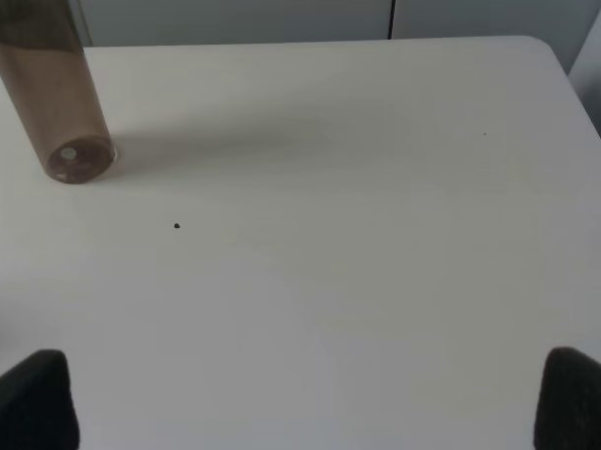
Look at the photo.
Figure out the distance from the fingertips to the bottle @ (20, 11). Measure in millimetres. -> Approximately 363 mm.
